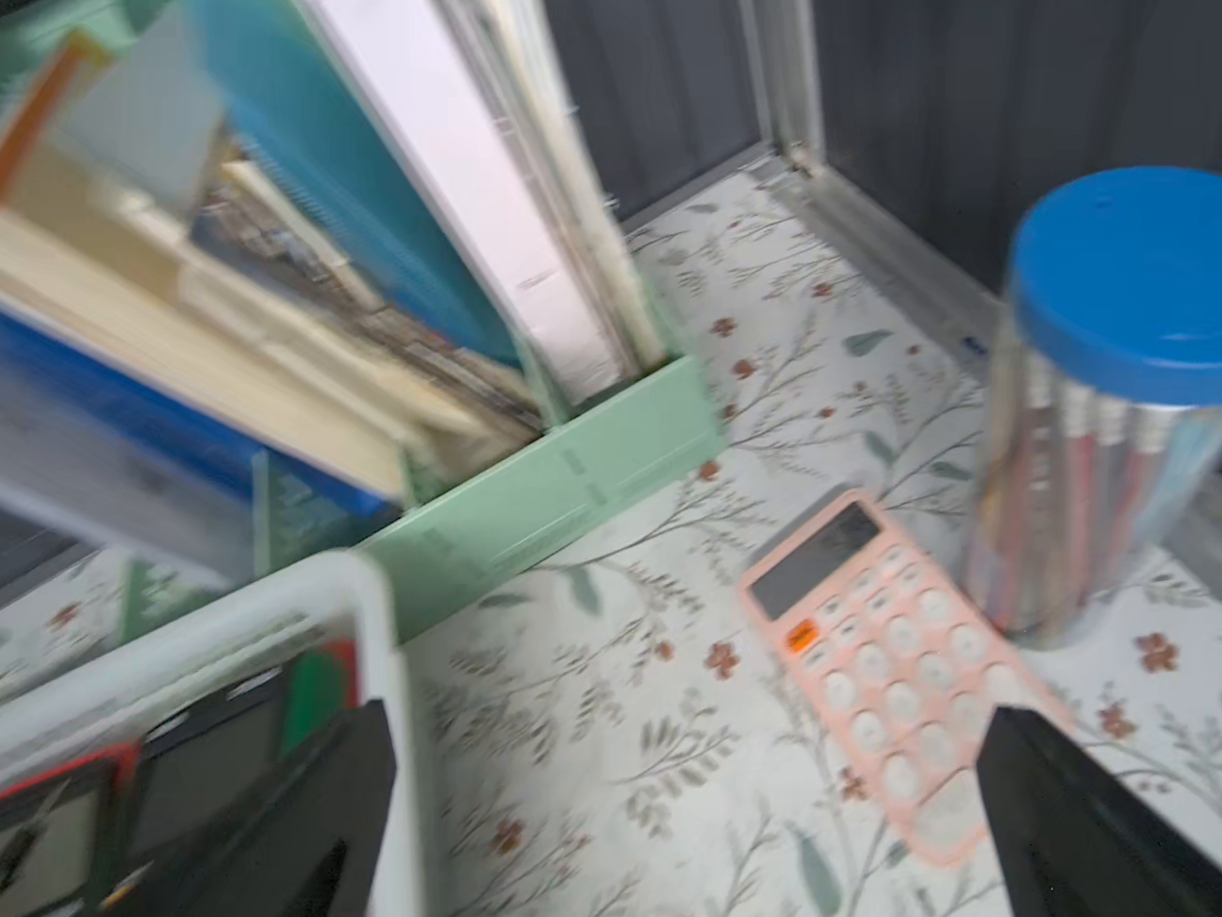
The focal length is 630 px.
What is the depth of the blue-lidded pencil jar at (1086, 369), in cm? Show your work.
Physical size ≈ 7.1 cm
Opposite edges: (1008, 306), (1211, 471)
Size in pixels = √((1211 − 1008)² + (471 − 306)²) = 262 px
Distance = focal length × physical size ÷ size in pixels = 630 × 7.1 ÷ 262 = 17.1 cm
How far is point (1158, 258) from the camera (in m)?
0.164
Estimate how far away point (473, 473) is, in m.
0.384
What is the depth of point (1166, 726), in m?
0.280
